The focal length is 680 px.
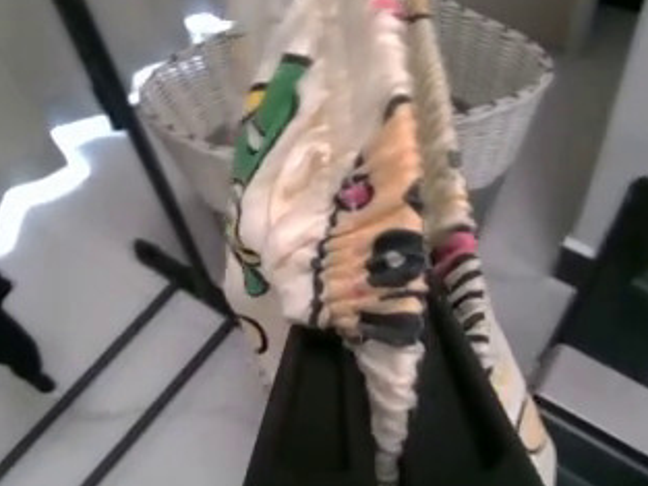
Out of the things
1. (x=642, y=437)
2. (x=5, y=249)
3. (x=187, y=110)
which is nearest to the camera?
(x=642, y=437)

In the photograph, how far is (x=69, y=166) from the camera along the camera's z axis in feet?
4.808

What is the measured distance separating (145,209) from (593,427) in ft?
3.502

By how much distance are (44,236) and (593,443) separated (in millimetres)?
1164

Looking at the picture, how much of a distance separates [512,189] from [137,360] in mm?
772

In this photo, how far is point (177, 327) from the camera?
3.932ft

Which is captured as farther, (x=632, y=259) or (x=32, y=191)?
(x=32, y=191)

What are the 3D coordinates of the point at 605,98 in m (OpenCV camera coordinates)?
(0.593, -0.305, 1.452)

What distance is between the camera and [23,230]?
136.4 centimetres

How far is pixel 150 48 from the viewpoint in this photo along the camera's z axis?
1592 mm

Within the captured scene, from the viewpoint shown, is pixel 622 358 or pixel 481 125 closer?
pixel 622 358

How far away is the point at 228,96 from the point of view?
1.019m

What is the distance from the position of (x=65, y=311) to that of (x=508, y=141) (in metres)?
0.844

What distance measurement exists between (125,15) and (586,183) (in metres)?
1.036

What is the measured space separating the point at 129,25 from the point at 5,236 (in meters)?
0.545

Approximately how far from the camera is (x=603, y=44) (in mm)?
1545

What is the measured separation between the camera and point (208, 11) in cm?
169.7

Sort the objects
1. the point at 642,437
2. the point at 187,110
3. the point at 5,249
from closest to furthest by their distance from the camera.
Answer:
the point at 642,437
the point at 187,110
the point at 5,249

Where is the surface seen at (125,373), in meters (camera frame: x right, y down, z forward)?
(-0.345, 0.227, 1.153)

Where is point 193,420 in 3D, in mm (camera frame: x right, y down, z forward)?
(-214, 292, 1087)

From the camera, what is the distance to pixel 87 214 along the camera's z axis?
1379 mm

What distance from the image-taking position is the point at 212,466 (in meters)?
1.040
